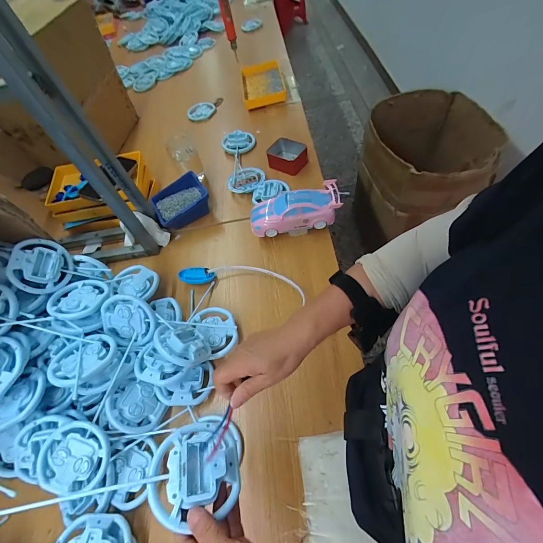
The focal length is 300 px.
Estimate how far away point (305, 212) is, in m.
0.629
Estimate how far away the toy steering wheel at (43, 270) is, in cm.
55.9
